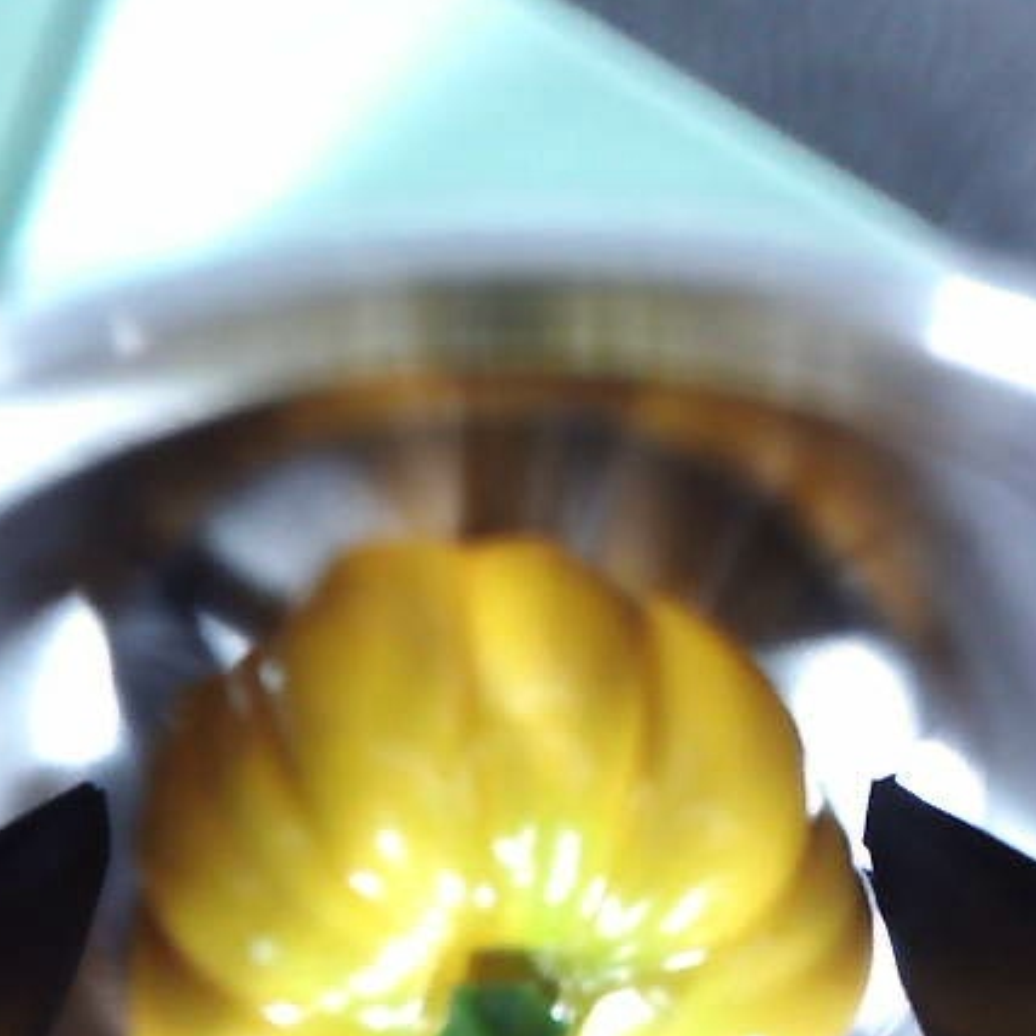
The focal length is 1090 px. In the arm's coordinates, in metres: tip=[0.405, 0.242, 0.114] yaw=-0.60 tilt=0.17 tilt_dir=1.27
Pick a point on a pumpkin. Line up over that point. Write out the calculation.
Pumpkin: at (503, 826)
Going straight down, the gripper lands at: (494, 817)
Error right in the picture ≈ 0.002 m
Error up in the picture ≈ 0.012 m
Picture right, in the arm's axes = (cos(yaw), sin(yaw)) = (cos(-0.60), sin(-0.60)) = (0.825, -0.565)
Picture up, in the arm's axes = (-sin(yaw), cos(yaw)) = (0.565, 0.825)
Move = error right × picture right + error up × picture up = 0.002 × (0.825, -0.565) + 0.012 × (0.565, 0.825) = (0.008, 0.009) m
Target = tip + move = (0.405, 0.242) + (0.008, 0.009) = (0.413, 0.251) m
Distance to move = √(0.008² + 0.009²) = 0.012 m
Already lined up (within 0.02 m)? 0.012 < 0.02, so yes
